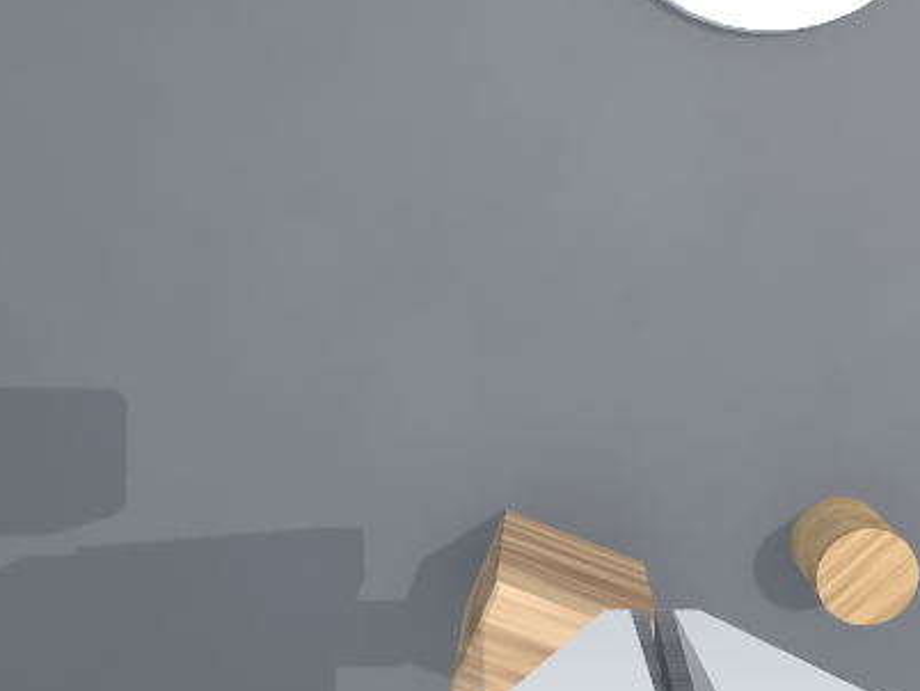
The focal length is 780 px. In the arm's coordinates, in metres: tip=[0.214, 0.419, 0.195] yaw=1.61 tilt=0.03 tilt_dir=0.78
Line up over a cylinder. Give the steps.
Cylinder: at (854, 561)
Where the gripper would land: (594, 401)
Gap right in the picture ≈ 0.064 m
Gap up in the picture ≈ -0.037 m
Picture right, in the arm's axes = (cos(yaw), sin(yaw)) = (cos(1.61), sin(1.61)) = (-0.039, 0.999)
Picture up, in the arm's axes = (-sin(yaw), cos(yaw)) = (-0.999, -0.039)
Move = gap right × picture right + gap up × picture up = 0.064 × (-0.039, 0.999) + (-0.037) × (-0.999, -0.039) = (0.034, 0.065) m
Target = tip + move = (0.214, 0.419) + (0.034, 0.065) = (0.248, 0.484) m
Length of the move = √(0.034² + 0.065²) = 0.073 m
Lined up before the move (within 0.02 m)? 0.073 ≥ 0.02, so no
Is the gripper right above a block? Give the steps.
Block: at (536, 602)
Where the gripper would land: (594, 401)
Gap right in the picture ≈ -0.015 m
Gap up in the picture ≈ -0.034 m
Picture right, in the arm's axes = (cos(yaw), sin(yaw)) = (cos(1.61), sin(1.61)) = (-0.039, 0.999)
Picture up, in the arm's axes = (-sin(yaw), cos(yaw)) = (-0.999, -0.039)
Move = gap right × picture right + gap up × picture up = -0.015 × (-0.039, 0.999) + (-0.034) × (-0.999, -0.039) = (0.035, -0.014) m
Target = tip + move = (0.214, 0.419) + (0.035, -0.014) = (0.249, 0.405) m
Length of the move = √(0.035² + (-0.014)²) = 0.038 m
Lined up (within 0.02 m)? 0.038 ≥ 0.02, so no
